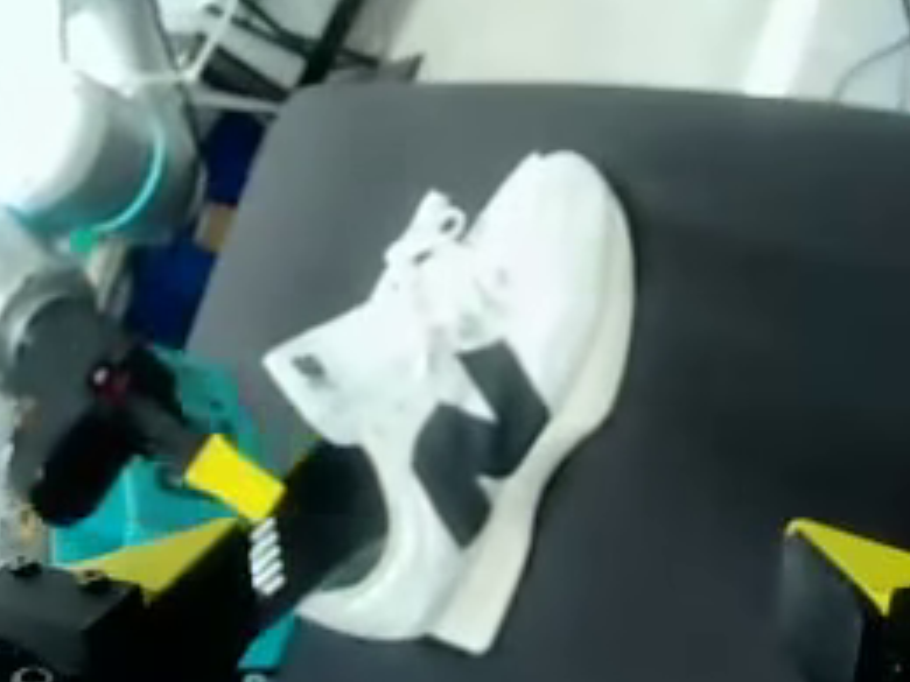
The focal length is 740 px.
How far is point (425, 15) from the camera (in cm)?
274.2
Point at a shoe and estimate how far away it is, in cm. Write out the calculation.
Location: (474, 368)
Endpoints: (321, 326), (568, 450)
Size in pixels = sqrt((568 - 321)^2 + (450 - 326)^2) = 276 px
Actual size: about 14.0 cm
Depth = focal length * actual size / size in pixels = 740 * 14.0 / 276 = 37.5 cm
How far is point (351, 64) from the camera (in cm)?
306.7
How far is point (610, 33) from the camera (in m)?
1.858
